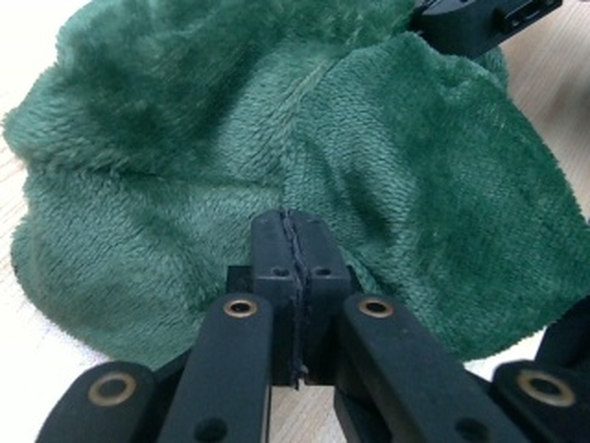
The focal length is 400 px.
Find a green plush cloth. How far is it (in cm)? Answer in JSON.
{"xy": [222, 120], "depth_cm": 12.3}
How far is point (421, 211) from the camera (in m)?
0.090
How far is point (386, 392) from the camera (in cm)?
5.5
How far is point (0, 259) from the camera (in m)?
0.125
